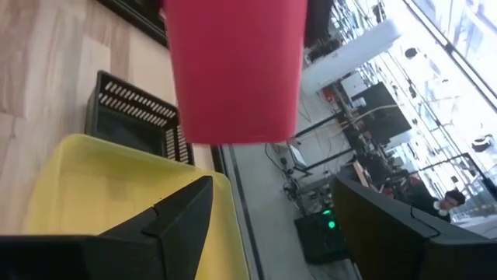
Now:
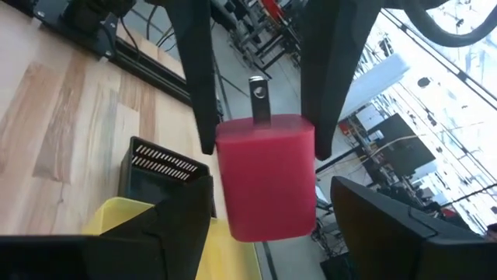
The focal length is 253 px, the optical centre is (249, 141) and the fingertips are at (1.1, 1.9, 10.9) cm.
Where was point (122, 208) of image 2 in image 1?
[85, 147]
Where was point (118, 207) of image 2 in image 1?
[80, 145]
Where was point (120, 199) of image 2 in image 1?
[83, 136]
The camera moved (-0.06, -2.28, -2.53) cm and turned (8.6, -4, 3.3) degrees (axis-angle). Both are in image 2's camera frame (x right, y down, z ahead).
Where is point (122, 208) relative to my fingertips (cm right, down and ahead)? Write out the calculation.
Same point in image 1: (85, 147)
Lens distortion: small
Without the rotation = (85, 147) rotated by (-8.6, 4, -3.3) degrees = (108, 193)
Shift in y = 193 − 208 = -15 px
Pixels from centre = 193 − 141 = 52 px
Depth = (focal length × move down − pixels from centre × move ahead) / shift = (253 × (-2.28) − 52 × (-2.53)) / (-15) = (-576.84 − (-131.56)) / (-15) = -445.28 / (-15) = 29.7 cm
Right of the camera ≈ -15.1 cm
Down from the camera ≈ 8.0 cm
From the fingertips = (right, down, depth) − fingertips = (-15.1, 8.0, 29.7) − (1.1, 1.9, 10.9) = (-16.2, 6.1, 18.8) cm
Between the fingers? no
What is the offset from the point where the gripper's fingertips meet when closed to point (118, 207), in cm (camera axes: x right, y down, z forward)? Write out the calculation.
Same point in image 1: (80, 145)
Lens distortion: small
Without the rotation = (80, 145) rotated by (-8.6, 4, -3.3) degrees = (104, 191)
Shift in y = 191 − 207 = -16 px
Pixels from centre = 191 − 141 = 50 px
Depth = (focal length × move down − pixels from centre × move ahead) / shift = (253 × (-2.28) − 50 × (-2.53)) / (-16) = (-576.84 − (-126.5)) / (-16) = -450.34 / (-16) = 28.1 cm
Right of the camera ≈ -14.7 cm
Down from the camera ≈ 7.4 cm
From the fingertips = (right, down, depth) − fingertips = (-14.7, 7.4, 28.1) − (1.1, 1.9, 10.9) = (-15.8, 5.5, 17.2) cm
Between the fingers? no
